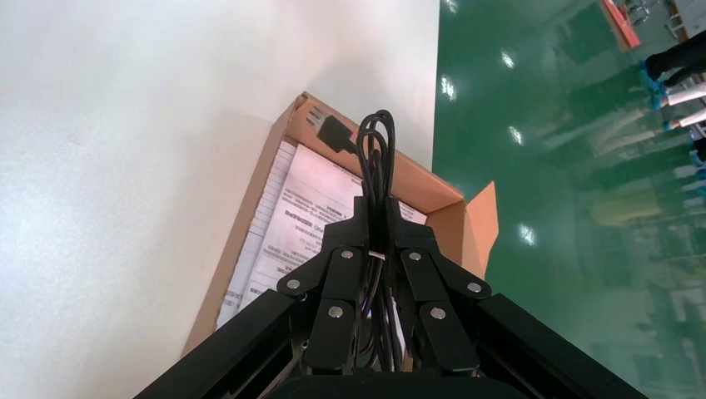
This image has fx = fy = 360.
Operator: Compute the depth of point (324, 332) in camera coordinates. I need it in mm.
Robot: 83 mm.
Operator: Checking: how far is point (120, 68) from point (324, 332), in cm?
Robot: 25.2 cm.
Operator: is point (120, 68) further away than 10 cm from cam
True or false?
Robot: True.
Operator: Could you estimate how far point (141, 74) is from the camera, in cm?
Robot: 25.0 cm.
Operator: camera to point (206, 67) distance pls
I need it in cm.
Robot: 27.7 cm.
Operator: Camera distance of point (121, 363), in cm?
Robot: 19.8 cm.
